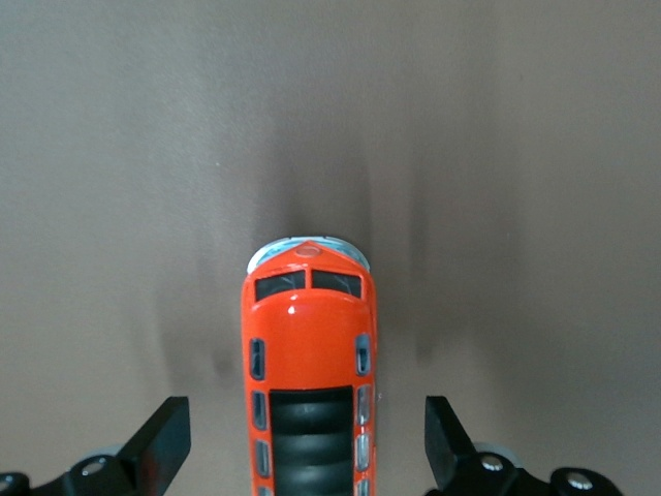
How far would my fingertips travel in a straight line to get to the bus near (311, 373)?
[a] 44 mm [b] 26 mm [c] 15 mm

a

